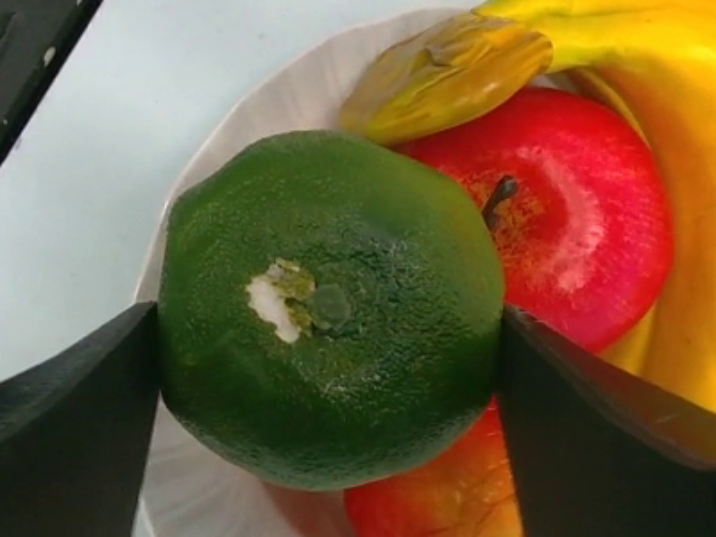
<question>In this wrist-camera shot, is the green round fruit at pixel (330,306) to the right or the left of the red apple?</question>
<answer>Left</answer>
<question>Toward the yellow banana in the image: is the green round fruit at pixel (330,306) moved up or down?</question>
<answer>Up</answer>
<question>To put the yellow banana where the green round fruit at pixel (330,306) is, should it go right or left in the photo?</question>
<answer>Left</answer>
